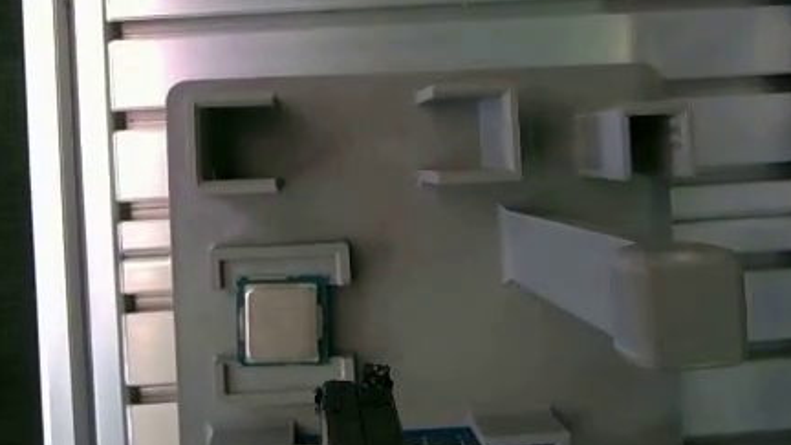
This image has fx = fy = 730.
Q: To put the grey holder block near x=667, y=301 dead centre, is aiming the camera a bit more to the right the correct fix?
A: yes
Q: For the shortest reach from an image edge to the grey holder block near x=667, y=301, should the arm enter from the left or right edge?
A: right
